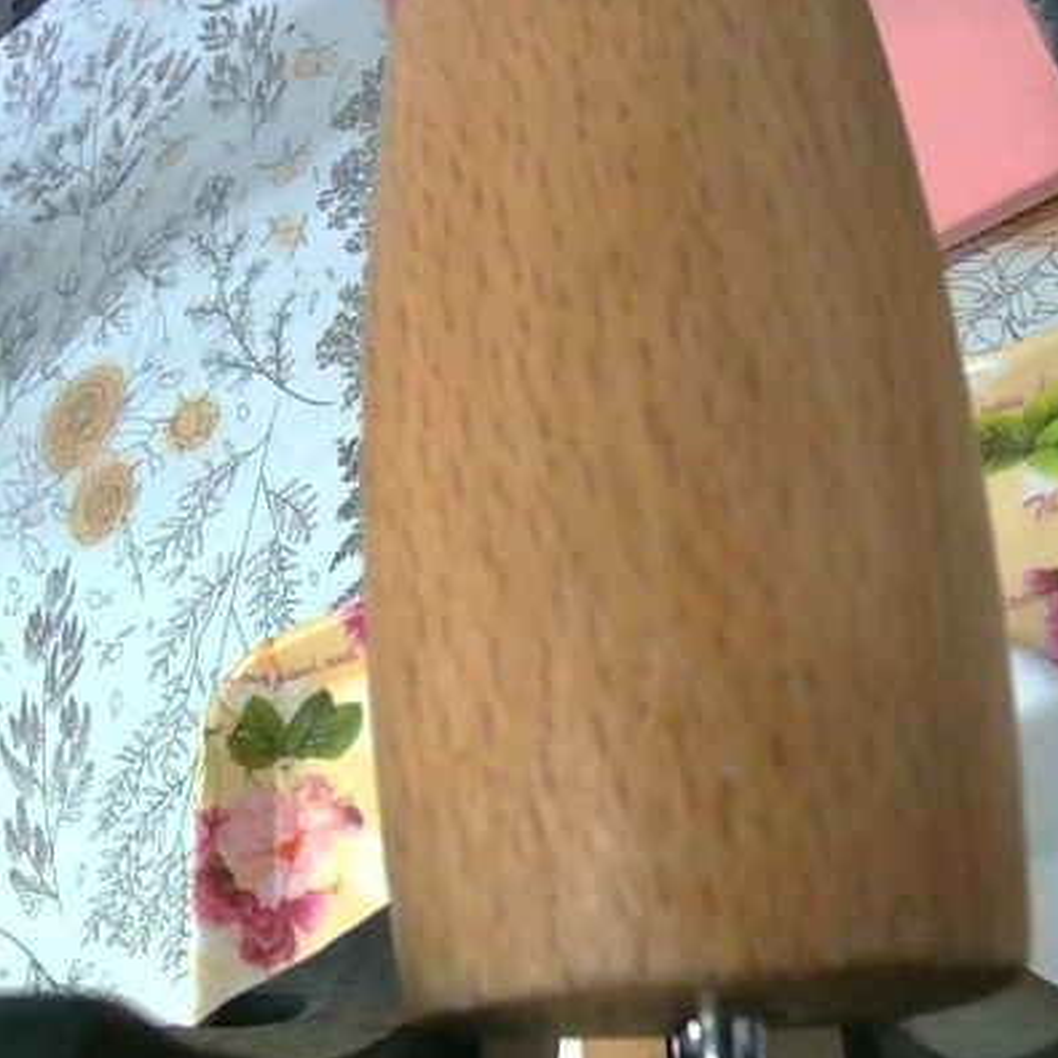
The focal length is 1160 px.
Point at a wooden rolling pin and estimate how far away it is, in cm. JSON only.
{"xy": [687, 625], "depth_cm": 6.5}
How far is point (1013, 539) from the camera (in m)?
0.218
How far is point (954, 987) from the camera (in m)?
0.067
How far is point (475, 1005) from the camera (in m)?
0.065
